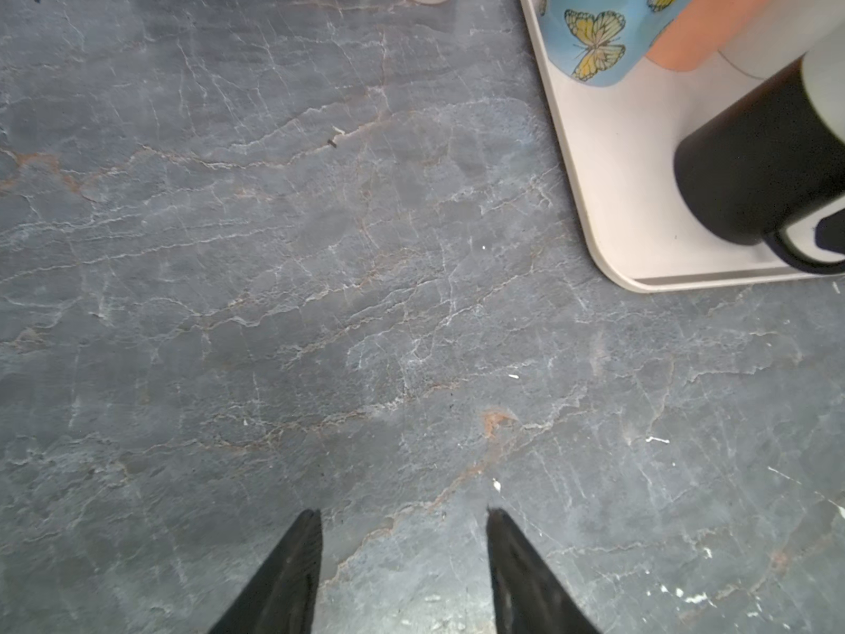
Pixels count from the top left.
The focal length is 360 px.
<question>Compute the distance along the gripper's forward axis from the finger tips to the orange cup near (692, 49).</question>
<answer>26.2 cm more.</answer>
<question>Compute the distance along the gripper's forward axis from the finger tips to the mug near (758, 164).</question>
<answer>16.3 cm more.</answer>
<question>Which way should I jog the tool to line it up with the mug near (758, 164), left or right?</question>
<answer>Right, judging by the image.</answer>
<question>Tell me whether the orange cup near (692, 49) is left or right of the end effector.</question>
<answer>Confirmed: right.</answer>
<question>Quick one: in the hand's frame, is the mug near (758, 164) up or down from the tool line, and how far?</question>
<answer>Move the gripper 7.2 cm up.</answer>
